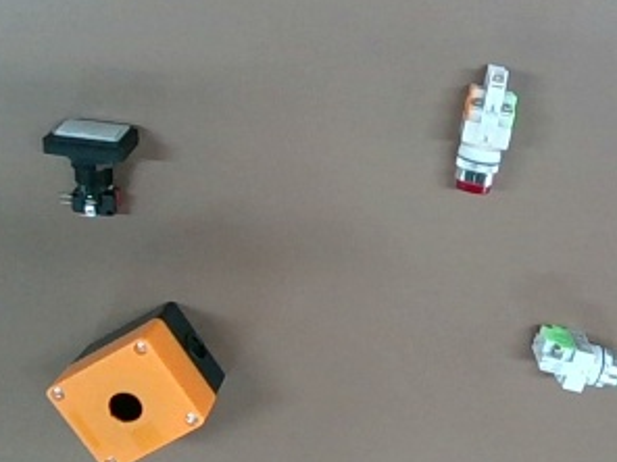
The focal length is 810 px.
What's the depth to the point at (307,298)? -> Roughly 0.583 meters from the viewpoint.
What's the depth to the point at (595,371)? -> Roughly 0.540 meters from the viewpoint.
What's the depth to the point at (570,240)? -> Roughly 0.544 meters from the viewpoint.
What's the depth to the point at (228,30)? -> Roughly 0.532 meters from the viewpoint.
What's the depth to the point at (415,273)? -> Roughly 0.567 meters from the viewpoint.
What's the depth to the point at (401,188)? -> Roughly 0.549 meters from the viewpoint.
